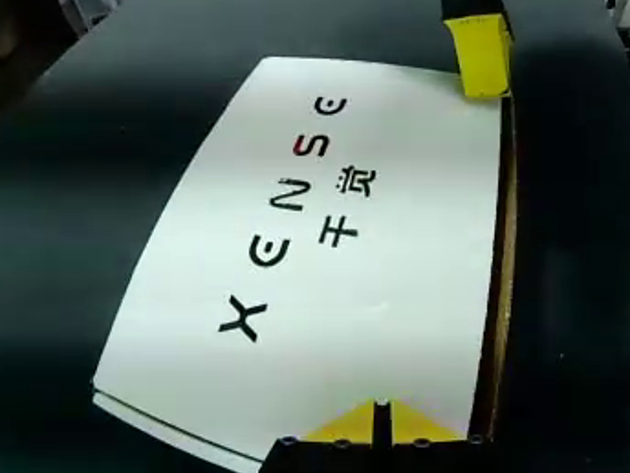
| distance from camera to the lid near [326, 244] | 13.3 cm |
| distance from camera to the spot at [237, 11] | 35.3 cm |
| distance from camera to the spot at [182, 66] | 30.8 cm |
| distance from camera to the spot at [244, 325] | 12.5 cm |
| distance from camera to the spot at [249, 455] | 10.5 cm |
| distance from camera to the spot at [299, 180] | 15.0 cm |
| the spot at [467, 202] distance from viewpoint | 13.3 cm |
| depth reading for the spot at [259, 178] | 15.5 cm |
